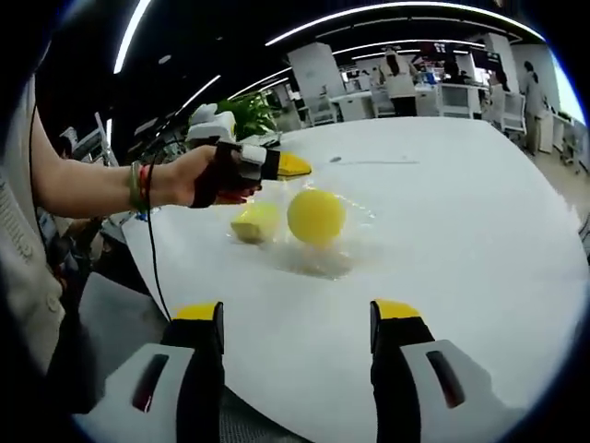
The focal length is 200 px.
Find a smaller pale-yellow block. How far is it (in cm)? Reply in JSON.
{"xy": [255, 221], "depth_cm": 36.8}
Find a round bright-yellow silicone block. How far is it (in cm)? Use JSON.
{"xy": [315, 215], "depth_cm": 26.3}
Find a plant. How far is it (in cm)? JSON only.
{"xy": [249, 116], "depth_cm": 73.6}
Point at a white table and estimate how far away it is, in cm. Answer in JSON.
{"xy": [460, 212], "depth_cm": 24.9}
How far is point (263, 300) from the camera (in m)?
0.26
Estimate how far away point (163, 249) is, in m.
0.51
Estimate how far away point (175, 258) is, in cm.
44.2
